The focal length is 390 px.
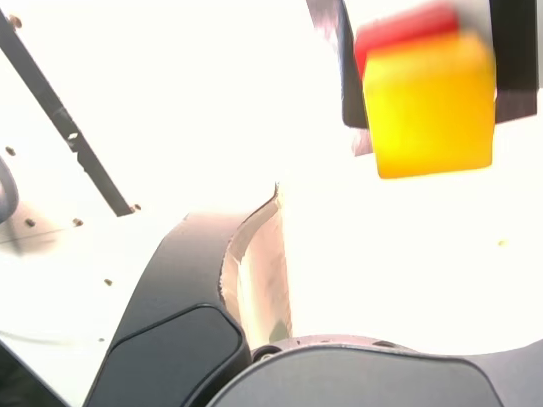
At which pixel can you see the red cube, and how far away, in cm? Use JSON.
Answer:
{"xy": [404, 29], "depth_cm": 15.8}

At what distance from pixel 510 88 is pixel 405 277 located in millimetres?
138

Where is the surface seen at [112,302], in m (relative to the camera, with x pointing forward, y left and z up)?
(0.374, 0.152, -0.095)

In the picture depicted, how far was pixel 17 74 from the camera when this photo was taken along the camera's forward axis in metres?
0.259

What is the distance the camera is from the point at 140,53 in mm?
231

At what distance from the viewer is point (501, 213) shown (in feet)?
0.748

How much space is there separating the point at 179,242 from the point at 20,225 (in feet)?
1.047

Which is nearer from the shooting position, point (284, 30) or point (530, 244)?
point (284, 30)

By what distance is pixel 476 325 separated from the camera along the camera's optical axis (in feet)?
0.918

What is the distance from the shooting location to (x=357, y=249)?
0.269 meters

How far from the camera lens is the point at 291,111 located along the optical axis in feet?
0.745

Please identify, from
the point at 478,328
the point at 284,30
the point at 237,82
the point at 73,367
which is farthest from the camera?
the point at 73,367

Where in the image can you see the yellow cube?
(428, 104)

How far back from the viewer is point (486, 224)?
0.768ft

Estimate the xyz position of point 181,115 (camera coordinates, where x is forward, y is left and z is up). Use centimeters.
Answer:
(24.6, 5.6, 5.5)

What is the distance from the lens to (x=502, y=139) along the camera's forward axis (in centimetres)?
20.6

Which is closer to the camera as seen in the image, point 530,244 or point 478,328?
point 530,244

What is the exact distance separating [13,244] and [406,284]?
344 millimetres

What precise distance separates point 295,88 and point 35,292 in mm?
343
